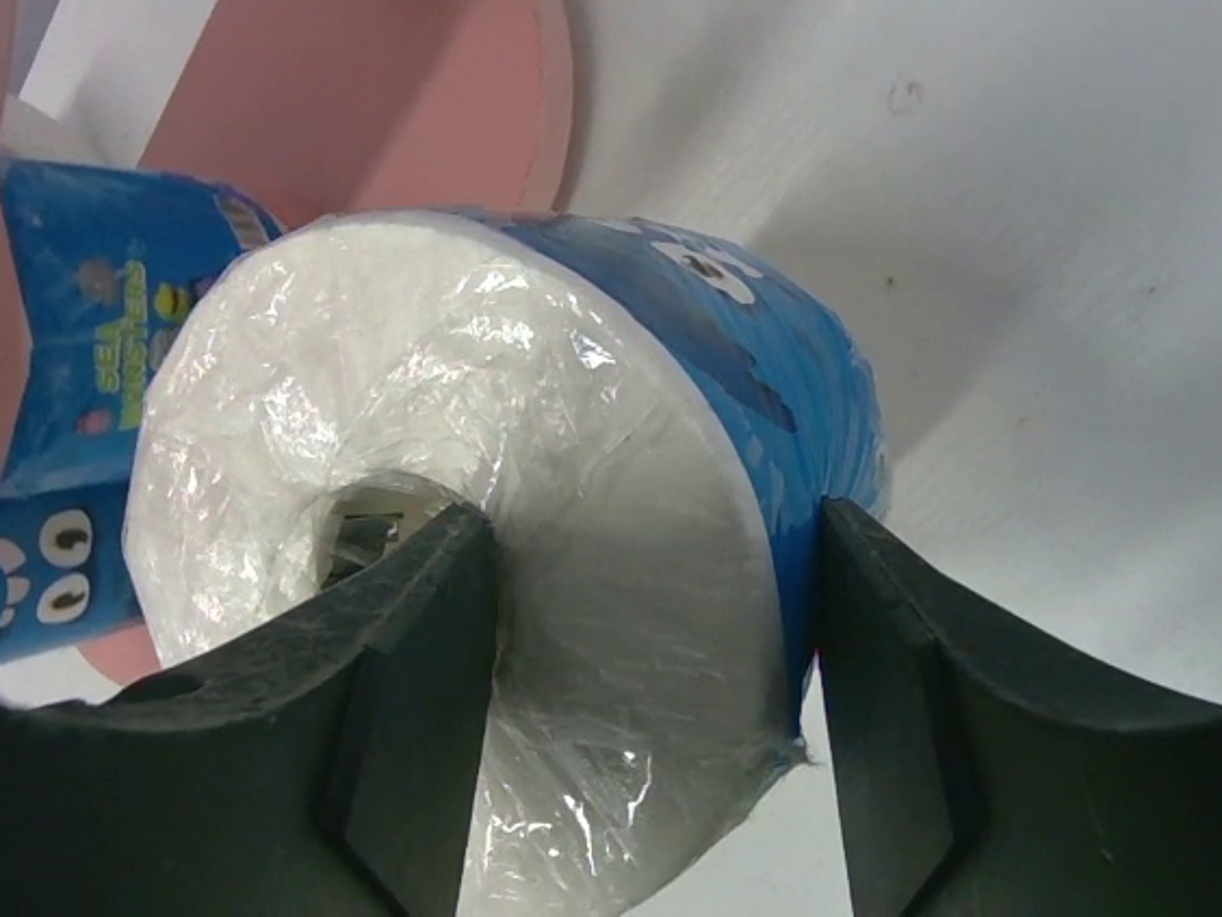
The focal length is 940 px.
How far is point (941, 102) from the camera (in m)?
0.261
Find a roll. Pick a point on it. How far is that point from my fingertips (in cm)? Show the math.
Where the fingertips would meet: pixel (656, 511), depth: about 14.9 cm
Roll: pixel (570, 369), depth: about 11.6 cm
Forward = object depth - fingertip depth = 11.6 - 14.9 = -3.3 cm
Right of the fingertips: about -1.0 cm
Down from the fingertips: about -2.1 cm
Distance = sqrt(forward^2 + right^2 + down^2) = sqrt((-3.3)^2 + (-1.0)^2 + (-2.1)^2) = 4.0 cm
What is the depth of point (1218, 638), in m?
0.234
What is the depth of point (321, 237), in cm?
13.0
